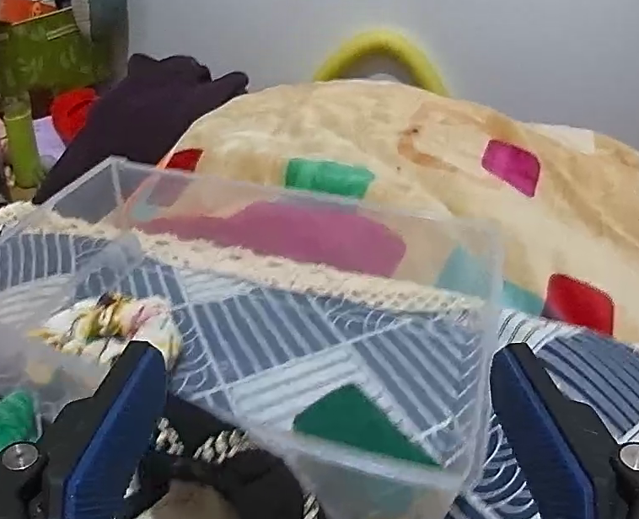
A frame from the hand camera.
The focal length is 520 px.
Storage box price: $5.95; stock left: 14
Input: Need depth of the spot at (214, 480) from the camera. Round it.
Output: 14 cm
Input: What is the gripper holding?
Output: Nothing that can be seen
Input: Tell me if the spot at (357, 421) is beyond 30 cm from the camera.
Output: no
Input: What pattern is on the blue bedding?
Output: The blue bedding has white stripes and curved lines on it.
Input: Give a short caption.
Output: Clear plastic box on a patterned bed
Input: Say whether the cream blanket at (425, 143) is located less than 43 cm from the camera that shot this.
Output: no
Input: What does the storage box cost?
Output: The storage box costs $5.95.
